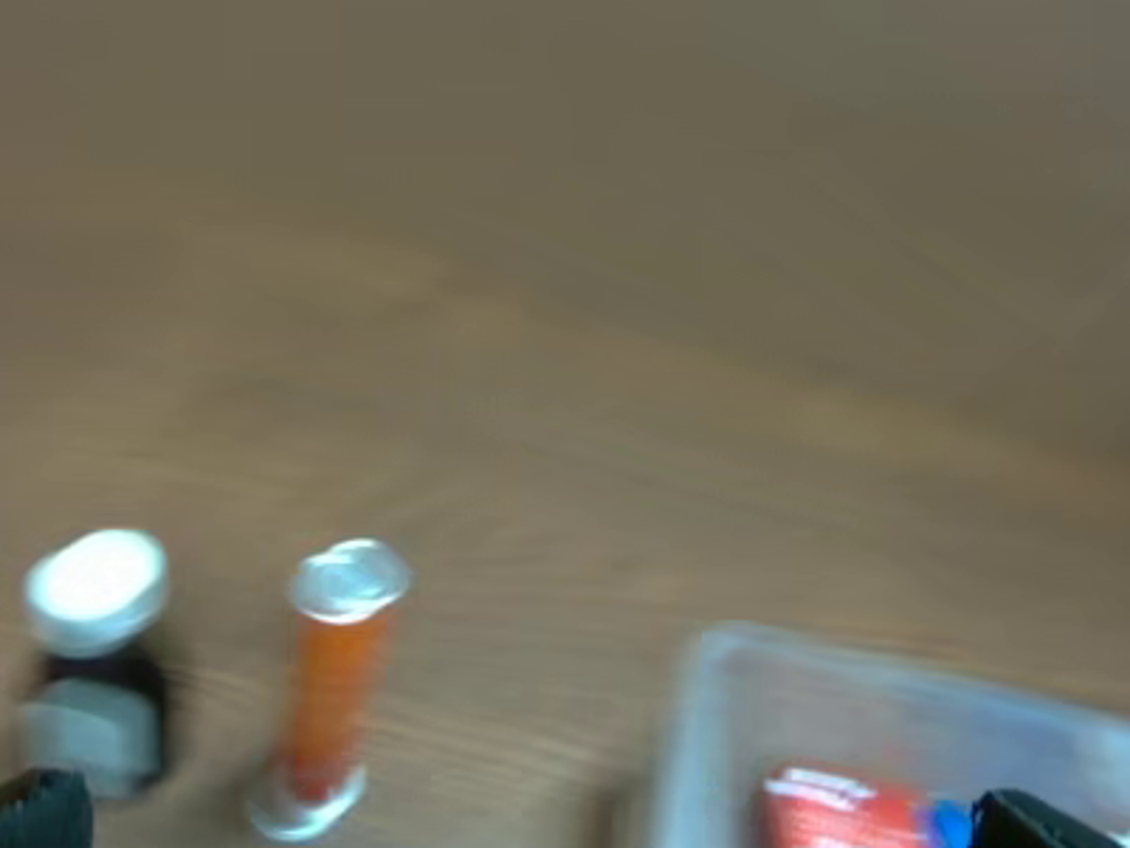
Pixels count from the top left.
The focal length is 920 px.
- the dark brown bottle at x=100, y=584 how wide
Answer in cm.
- My estimate is 4.1cm.
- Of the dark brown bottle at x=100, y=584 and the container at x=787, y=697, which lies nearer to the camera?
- It's the dark brown bottle.
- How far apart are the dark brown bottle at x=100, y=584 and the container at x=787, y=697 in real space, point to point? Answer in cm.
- Straight line: 25.3cm.
